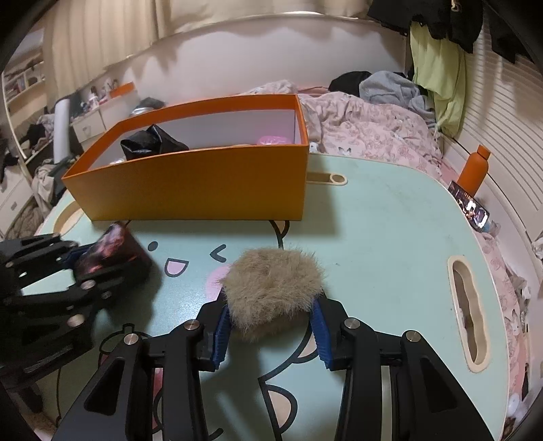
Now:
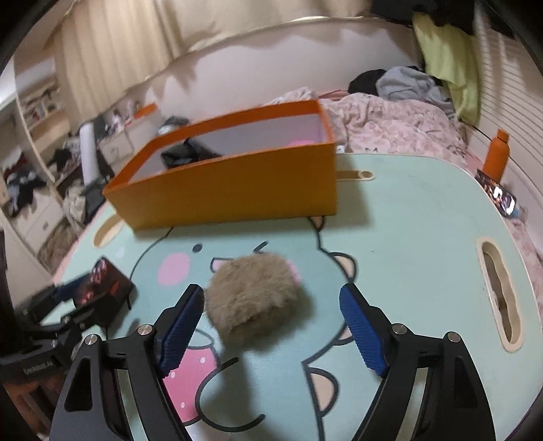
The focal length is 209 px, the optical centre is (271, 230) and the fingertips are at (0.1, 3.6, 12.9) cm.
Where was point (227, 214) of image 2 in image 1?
[185, 211]
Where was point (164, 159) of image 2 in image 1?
[124, 146]
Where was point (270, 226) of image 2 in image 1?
[229, 227]
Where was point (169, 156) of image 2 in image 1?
[131, 144]
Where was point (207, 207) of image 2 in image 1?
[163, 202]
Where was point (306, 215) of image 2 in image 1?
[269, 218]
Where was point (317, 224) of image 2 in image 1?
[281, 229]
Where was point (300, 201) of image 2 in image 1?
[266, 203]
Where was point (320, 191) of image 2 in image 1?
[289, 194]
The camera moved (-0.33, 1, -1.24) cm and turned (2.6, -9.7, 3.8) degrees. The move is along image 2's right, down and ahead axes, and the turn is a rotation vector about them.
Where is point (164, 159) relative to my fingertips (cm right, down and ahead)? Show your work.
Match in image 1: (124, 146)
Lens distortion: too large to triangulate
Depth ≈ 16.0 cm
Right of the camera ≈ -9.6 cm
Down from the camera ≈ -6.3 cm
Offset = (right, down, depth) − fingertips = (-9.6, -6.3, 16.0) − (0.1, 3.6, 12.9) = (-9.7, -9.9, 3.1) cm
Would the fingertips close on that exact spot? no
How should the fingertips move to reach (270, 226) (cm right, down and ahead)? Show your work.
Match in image 1: (229, 227)
Lens distortion: small
With the camera's turn undone = (229, 227) rotated by (-2.6, 9.7, -3.8) degrees = (265, 238)
Disparity in y = 238 − 226 = 12 px
Pixels from centre = 238 − 230 = 8 px
Depth = (focal length × move down − pixels from centre × move ahead) / disparity = (209 × 1 − 8 × (-1.24)) / 12 = (209 − (-9.92)) / 12 = 218.92 / 12 = 18.2 cm
Right of the camera = (x − centre x) × depth / focal length = (270 − 271) × 18.2 / 209 = -0.1 cm
Down from the camera = (y − centre y) × depth / focal length = (226 − 230) × 18.2 / 209 = -0.3 cm
Offset = (right, down, depth) − fingertips = (-0.1, -0.3, 18.2) − (0.1, 3.6, 12.9) = (-0.2, -3.9, 5.3) cm
Would the fingertips close on that exact spot? no
